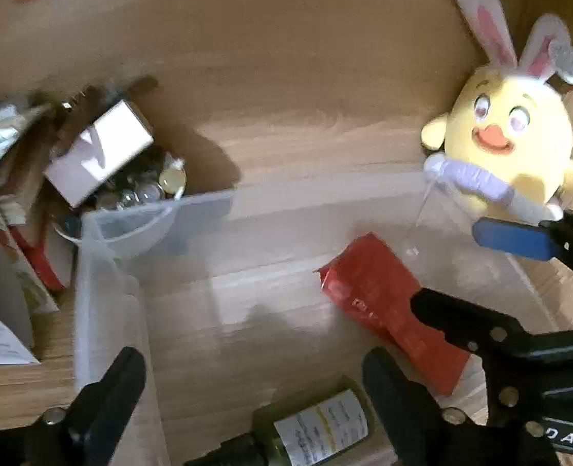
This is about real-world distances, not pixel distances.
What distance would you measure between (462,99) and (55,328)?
0.445 meters

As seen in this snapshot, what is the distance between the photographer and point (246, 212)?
0.642 ft

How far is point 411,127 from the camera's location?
0.348 meters

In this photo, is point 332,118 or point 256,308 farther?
point 332,118

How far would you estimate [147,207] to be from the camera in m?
0.169

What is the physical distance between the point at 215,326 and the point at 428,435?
6.54 inches

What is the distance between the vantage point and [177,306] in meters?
0.208

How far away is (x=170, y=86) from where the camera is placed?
22.6cm

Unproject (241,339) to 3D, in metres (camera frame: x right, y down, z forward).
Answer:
(-0.029, 0.070, 0.198)

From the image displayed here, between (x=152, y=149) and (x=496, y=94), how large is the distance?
325mm

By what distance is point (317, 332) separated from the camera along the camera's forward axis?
208 millimetres

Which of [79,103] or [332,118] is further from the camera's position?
[332,118]

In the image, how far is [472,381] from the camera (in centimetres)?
18.7

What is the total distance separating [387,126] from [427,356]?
0.252 m

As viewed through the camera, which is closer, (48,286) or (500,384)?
(500,384)

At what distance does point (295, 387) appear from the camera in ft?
0.585

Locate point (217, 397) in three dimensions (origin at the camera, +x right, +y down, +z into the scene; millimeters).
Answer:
(-40, 98, 167)

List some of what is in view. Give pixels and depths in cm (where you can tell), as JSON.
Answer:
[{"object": "clear plastic bin", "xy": [111, 264]}, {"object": "green spray bottle", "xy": [296, 436], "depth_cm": 11.9}, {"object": "yellow bunny-eared plush", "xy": [506, 141], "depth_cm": 24.2}, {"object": "red packet", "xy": [393, 305], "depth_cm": 20.4}]
